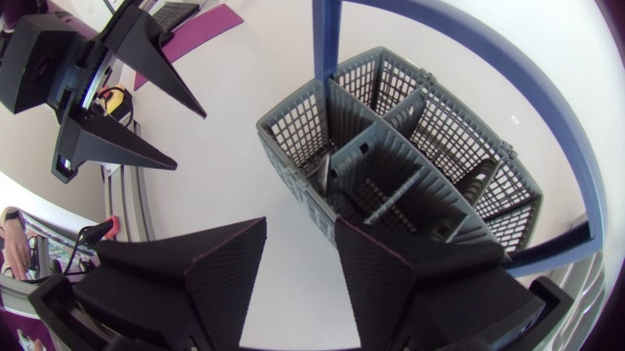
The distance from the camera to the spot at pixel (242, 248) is 9 centimeters.
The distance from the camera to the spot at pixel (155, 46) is 10 centimeters.
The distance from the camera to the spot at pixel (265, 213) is 26 centimeters.
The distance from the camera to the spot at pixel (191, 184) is 29 centimeters.
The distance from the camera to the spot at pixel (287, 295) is 22 centimeters.
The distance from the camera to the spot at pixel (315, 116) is 22 centimeters.
